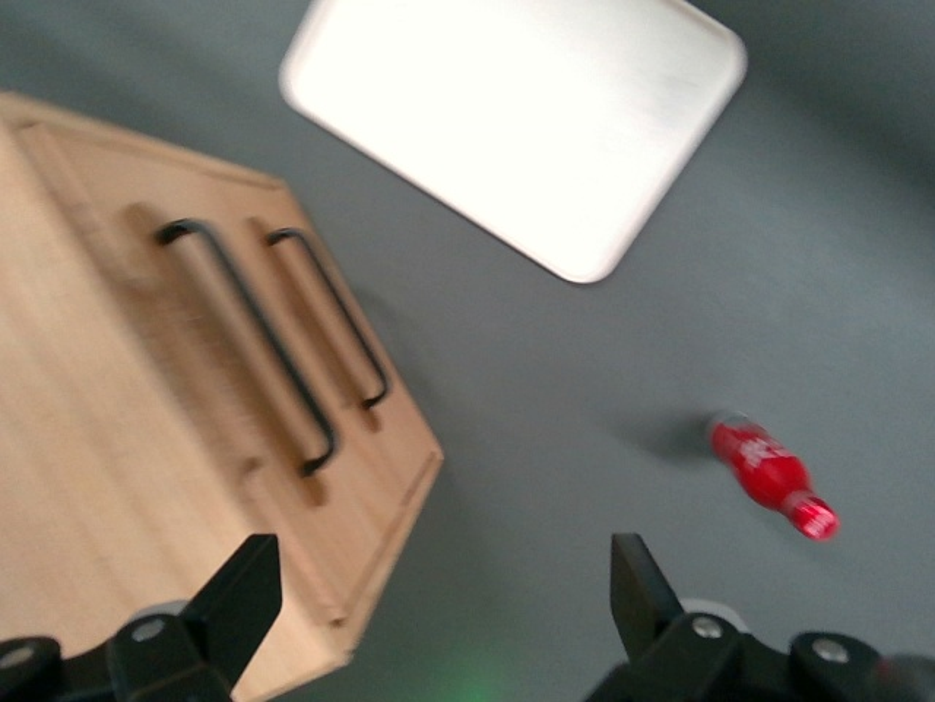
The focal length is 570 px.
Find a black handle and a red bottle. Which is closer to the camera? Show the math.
Black handle: pixel (180, 227), depth: about 32.0 cm
Red bottle: pixel (770, 474), depth: about 47.5 cm
Depths: 32.0 < 47.5
Answer: black handle
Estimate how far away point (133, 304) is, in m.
0.283
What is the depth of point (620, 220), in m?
0.564
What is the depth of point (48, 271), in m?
0.271
